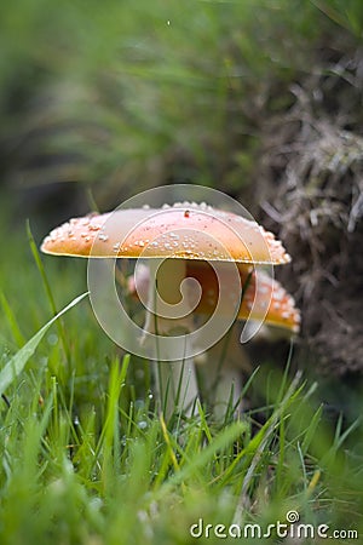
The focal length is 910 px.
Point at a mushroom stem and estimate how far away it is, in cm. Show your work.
Pixel: (165, 325)
Endpoints: (165, 260), (179, 411)
Span in the image = sqrt((179 - 165)^2 + (411 - 260)^2) = 152 px
Physical span ≈ 8.5 cm
Distance = focal length * physical span / span in the image = 910 * 8.5 / 152 = 50.9 cm
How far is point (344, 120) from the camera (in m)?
0.625
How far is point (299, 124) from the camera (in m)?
0.659
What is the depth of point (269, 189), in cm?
66.2
